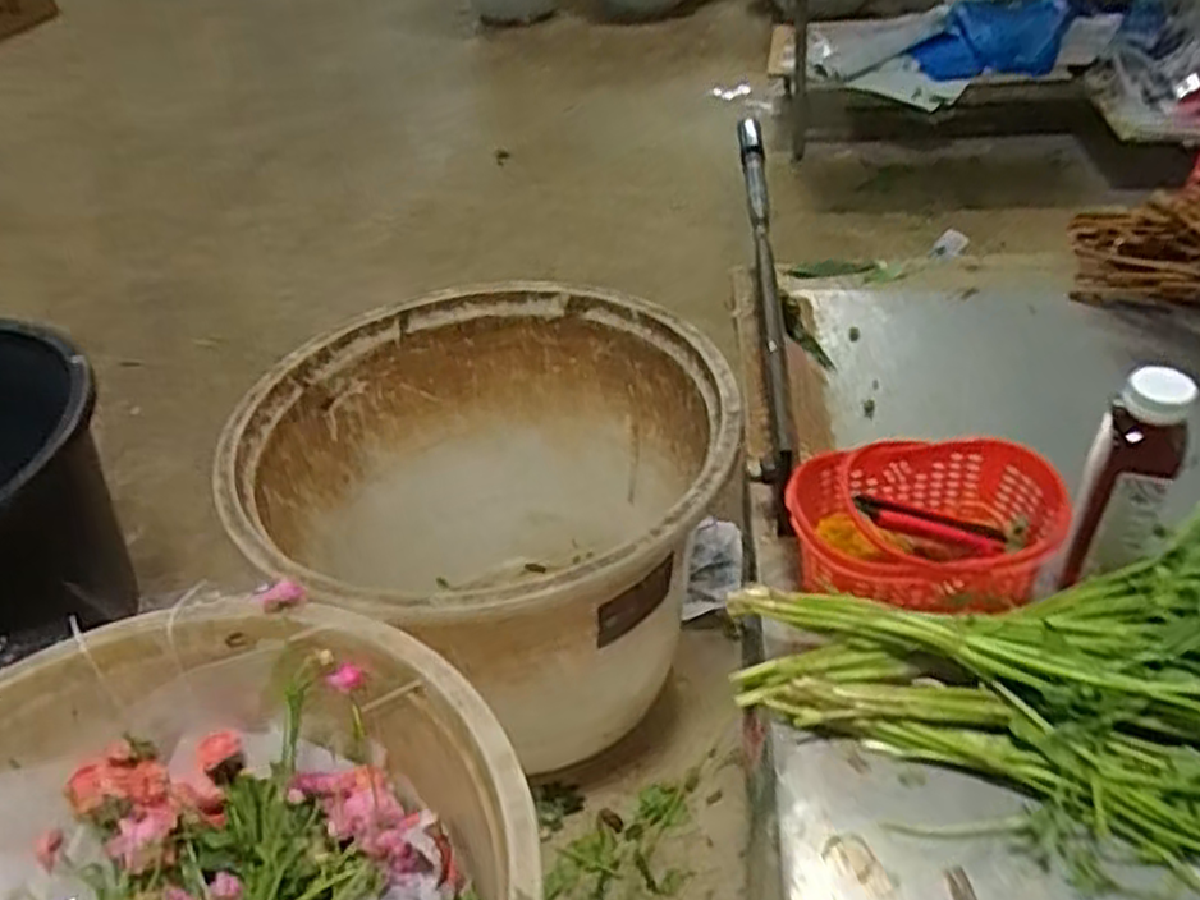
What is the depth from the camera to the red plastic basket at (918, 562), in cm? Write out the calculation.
Opposite edges: (788, 520), (1071, 520)
True size parallel to the image plane ≈ 22.0 cm
Size in the image = 1071 − 788 = 283 px
Focal length ≈ 950 px
Depth = focal length × true size ÷ size in the image = 950 × 22.0 ÷ 283 = 73.9 cm
